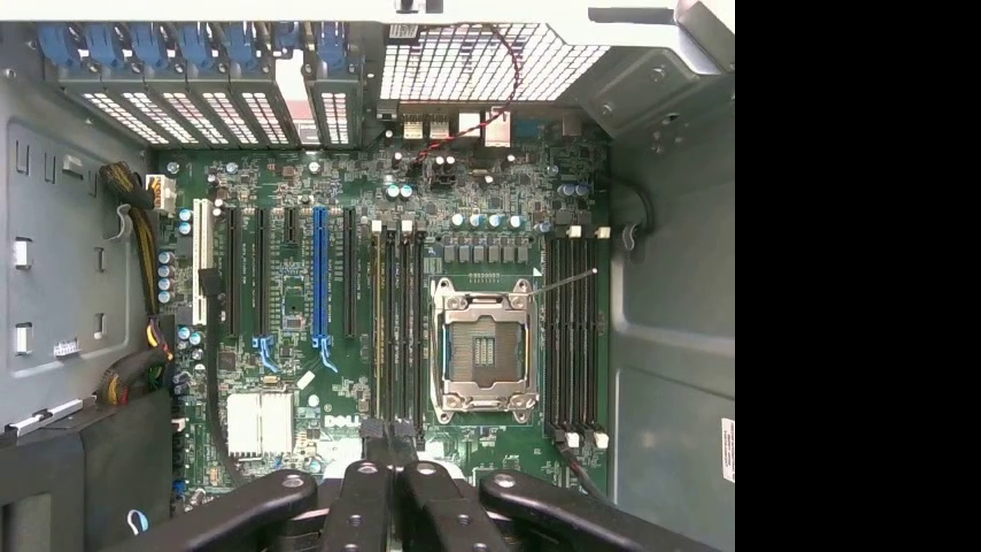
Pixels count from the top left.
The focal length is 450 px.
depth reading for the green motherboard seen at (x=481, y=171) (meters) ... 0.320
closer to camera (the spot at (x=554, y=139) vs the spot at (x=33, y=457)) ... spot at (x=33, y=457)
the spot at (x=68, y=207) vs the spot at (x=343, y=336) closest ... spot at (x=68, y=207)
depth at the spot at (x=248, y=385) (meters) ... 0.321
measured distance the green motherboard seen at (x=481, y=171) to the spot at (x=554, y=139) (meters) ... 0.055
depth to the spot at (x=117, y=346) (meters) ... 0.280
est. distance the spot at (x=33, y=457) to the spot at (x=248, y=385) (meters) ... 0.144
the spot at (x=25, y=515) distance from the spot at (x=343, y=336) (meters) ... 0.193
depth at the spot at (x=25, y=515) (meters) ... 0.190
